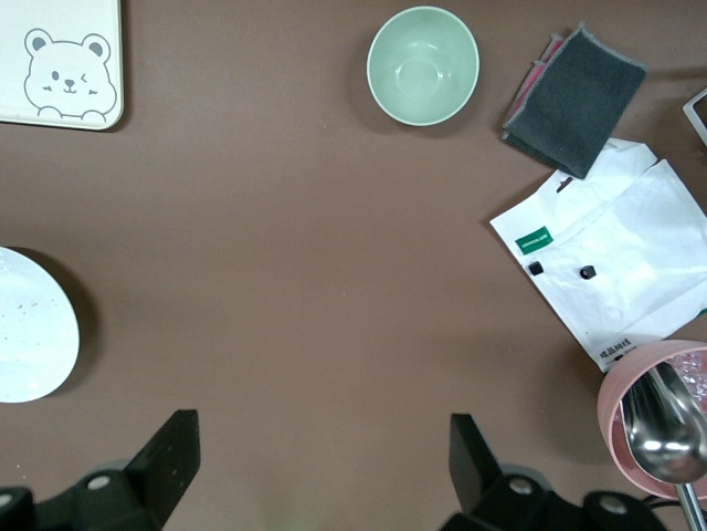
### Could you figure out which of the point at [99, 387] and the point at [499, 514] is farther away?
point at [99, 387]

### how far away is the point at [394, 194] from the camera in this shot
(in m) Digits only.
0.542

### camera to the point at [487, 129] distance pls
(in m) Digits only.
0.521

